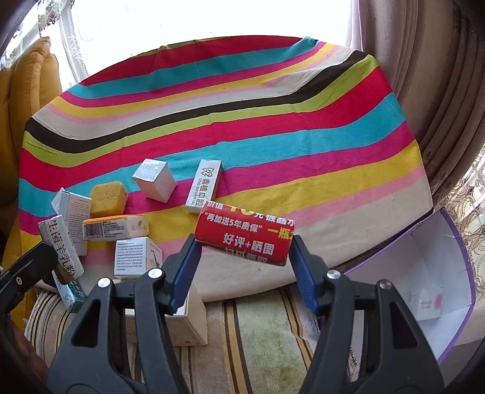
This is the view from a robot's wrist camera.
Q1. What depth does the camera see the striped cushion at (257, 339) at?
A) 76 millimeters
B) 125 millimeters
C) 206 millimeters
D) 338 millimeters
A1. B

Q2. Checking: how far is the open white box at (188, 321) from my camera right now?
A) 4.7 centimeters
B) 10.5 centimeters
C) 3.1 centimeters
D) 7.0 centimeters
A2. B

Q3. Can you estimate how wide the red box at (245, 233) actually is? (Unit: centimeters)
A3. 2.4 centimeters.

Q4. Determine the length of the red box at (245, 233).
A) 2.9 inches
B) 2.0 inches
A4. B

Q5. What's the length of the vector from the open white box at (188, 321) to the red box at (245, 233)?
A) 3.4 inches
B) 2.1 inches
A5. A

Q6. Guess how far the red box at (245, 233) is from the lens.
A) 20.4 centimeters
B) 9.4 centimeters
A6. B

